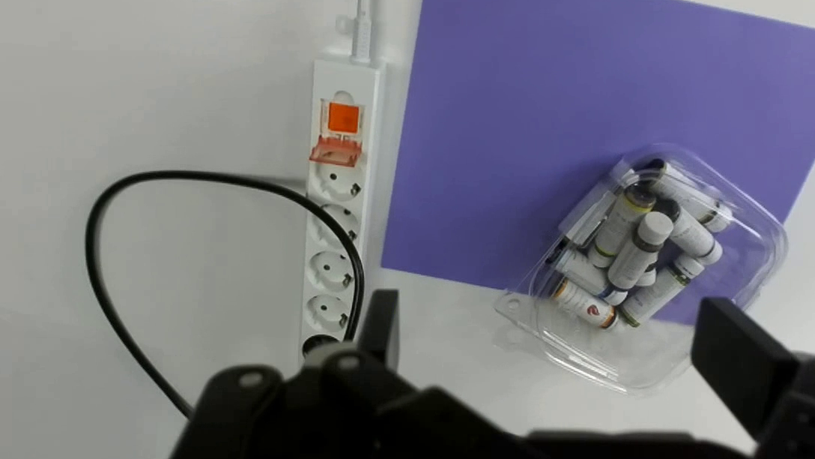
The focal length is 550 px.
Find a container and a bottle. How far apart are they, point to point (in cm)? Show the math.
Container: pixel (631, 358), depth ~ 51.0 cm
Bottle: pixel (651, 298), depth ~ 47.5 cm
Difference in the image plane ~ 5.9 cm
Depth difference = 51.0 - 47.5 = 3.5 cm
Total distance = sqrt(difference in the image plane**2 + depth difference**2) = sqrt(5.9**2 + 3.5**2) = 6.9 cm
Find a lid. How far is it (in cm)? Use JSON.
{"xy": [655, 228], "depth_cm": 40.2}
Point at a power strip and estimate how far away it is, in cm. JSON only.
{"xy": [344, 108], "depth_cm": 39.8}
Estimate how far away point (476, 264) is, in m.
0.492
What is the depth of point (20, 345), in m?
0.556
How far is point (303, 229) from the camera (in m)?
0.481
